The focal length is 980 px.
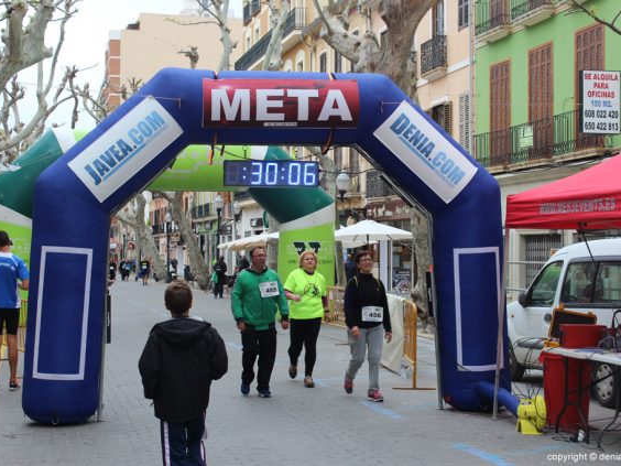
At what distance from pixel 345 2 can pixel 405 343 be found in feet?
45.4

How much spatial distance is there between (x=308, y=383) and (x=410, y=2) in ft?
29.0

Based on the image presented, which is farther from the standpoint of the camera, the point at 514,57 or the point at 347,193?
the point at 347,193

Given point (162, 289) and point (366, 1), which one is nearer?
point (366, 1)

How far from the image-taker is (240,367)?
14.8 m

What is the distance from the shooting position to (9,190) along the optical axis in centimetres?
1972

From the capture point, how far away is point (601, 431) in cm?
914

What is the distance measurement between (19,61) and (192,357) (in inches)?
495

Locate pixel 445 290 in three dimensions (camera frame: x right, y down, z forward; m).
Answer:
(1.47, 0.62, 10.68)

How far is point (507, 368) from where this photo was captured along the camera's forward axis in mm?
10663

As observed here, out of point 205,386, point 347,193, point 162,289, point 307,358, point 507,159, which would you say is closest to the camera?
point 205,386

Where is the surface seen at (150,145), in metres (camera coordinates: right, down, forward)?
(-1.66, -0.90, 10.09)

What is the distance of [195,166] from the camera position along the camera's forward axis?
67.5 ft

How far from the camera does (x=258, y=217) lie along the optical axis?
178 ft

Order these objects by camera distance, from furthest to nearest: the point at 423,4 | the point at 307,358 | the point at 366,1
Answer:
the point at 366,1
the point at 423,4
the point at 307,358

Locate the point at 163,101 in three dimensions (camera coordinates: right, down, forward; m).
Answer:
(-1.52, -1.36, 10.11)

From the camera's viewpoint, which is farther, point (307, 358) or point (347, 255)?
point (347, 255)

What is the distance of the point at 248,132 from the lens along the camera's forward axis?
34.5 feet

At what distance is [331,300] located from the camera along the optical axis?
25632mm

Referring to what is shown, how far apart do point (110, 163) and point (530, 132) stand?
1741cm

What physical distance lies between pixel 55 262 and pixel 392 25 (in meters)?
10.7

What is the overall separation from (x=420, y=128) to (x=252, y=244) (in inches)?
1132

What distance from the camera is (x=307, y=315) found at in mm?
12422
